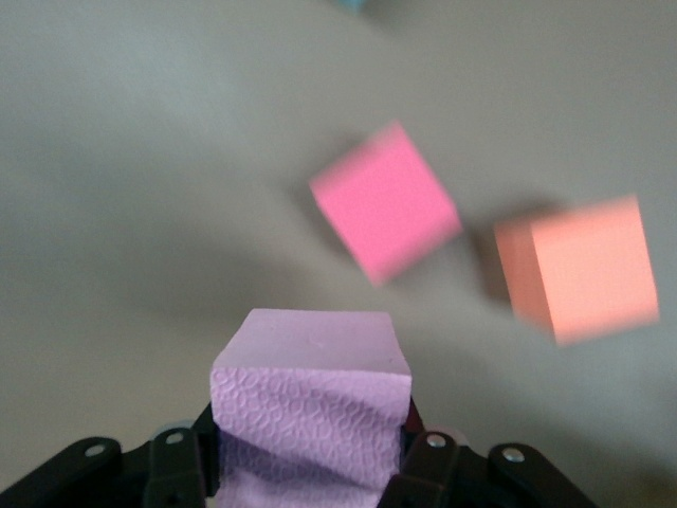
What is the depth value of the pale pink block at (311,387)?
The depth is 117 mm.
Work out how far the orange-red block at (583,270) is from the camera's viewpoint.
218 mm.
Estimate the distance from the camera to the deeper pink block at (386,201).
Depth: 224 mm.
How far does the camera sit from the spot at (490,382)?
Somewhere near 294 mm.
Could you estimate how far the spot at (106,126) is from the camera?
The spot at (106,126) sits about 285 mm away.
Camera distance of the spot at (193,187)?
It's 287 mm away.
Please verify whether the lens is less than 200 mm from the spot at (174,82). Write 1 for yes and 0 for no.
0
Please report how much more distance separates the camera from the spot at (55,51) than from the spot at (87,457).
It's 179 mm deeper.
